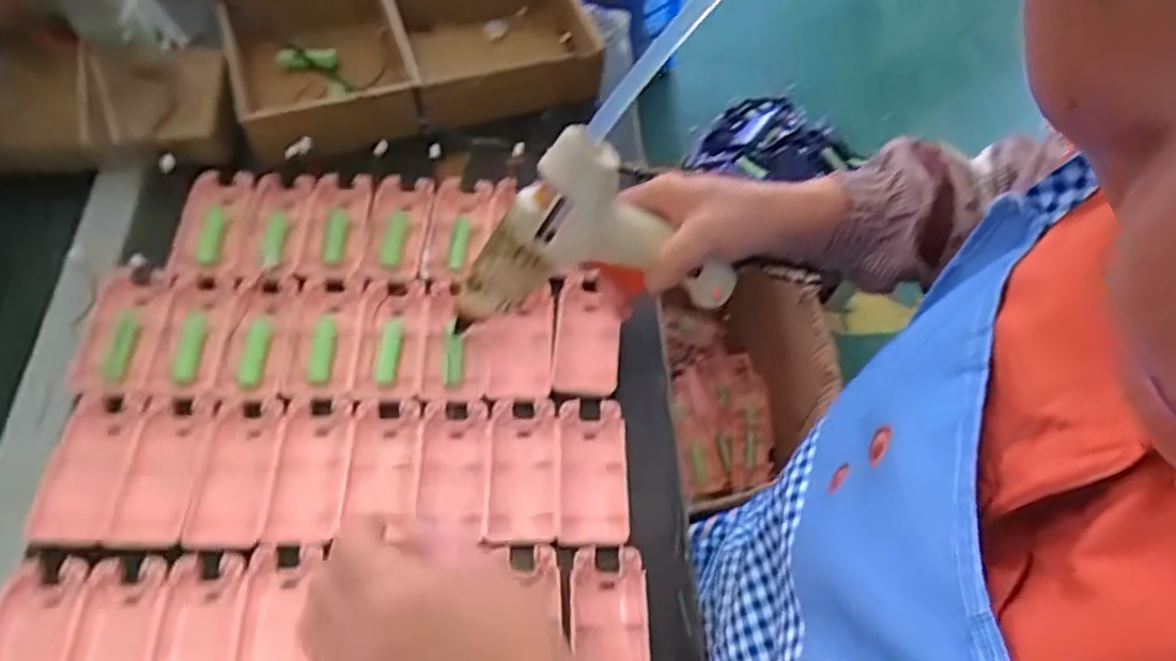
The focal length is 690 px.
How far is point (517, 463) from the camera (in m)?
0.439
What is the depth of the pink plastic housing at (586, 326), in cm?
50.1
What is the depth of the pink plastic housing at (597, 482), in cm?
44.7
